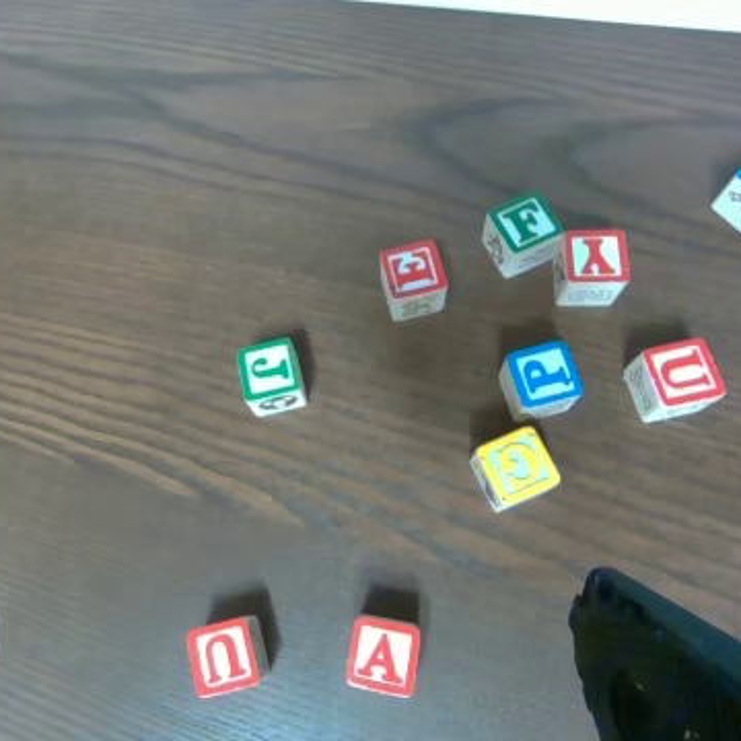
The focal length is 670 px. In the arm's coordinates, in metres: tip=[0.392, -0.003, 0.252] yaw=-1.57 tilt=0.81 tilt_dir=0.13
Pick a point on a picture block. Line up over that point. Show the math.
Picture block: at (416, 285)
Going straight down, the gripper lands at: (344, 609)
Gap right in the image ≈ 0.044 m
Gap up in the image ≈ 0.162 m
Image right, in the arm's axes = (cos(yaw), sin(yaw)) = (cos(-1.57), sin(-1.57)) = (0.001, -1.000)
Image up, in the arm's axes = (-sin(yaw), cos(yaw)) = (1.000, 0.001)
Move = gap right × image right + gap up × image up = 0.044 × (0.001, -1.000) + 0.162 × (1.000, 0.001) = (0.162, -0.044) m
Target = tip + move = (0.392, -0.003) + (0.162, -0.044) = (0.554, -0.047) m
Length of the move = √(0.162² + (-0.044)²) = 0.168 m
Lined up before moving (within 0.02 m)? 0.168 ≥ 0.02, so no
